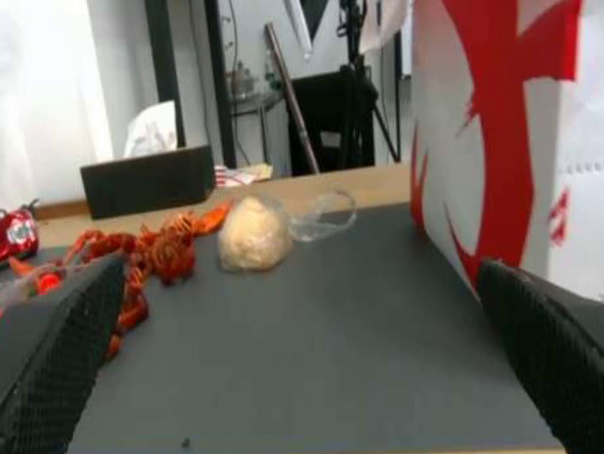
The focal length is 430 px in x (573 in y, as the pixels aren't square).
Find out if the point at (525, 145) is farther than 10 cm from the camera Yes
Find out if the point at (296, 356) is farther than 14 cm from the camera Yes
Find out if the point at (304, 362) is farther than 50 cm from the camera No
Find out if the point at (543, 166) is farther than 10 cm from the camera Yes
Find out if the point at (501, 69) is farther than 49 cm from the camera No
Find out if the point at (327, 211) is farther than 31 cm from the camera Yes
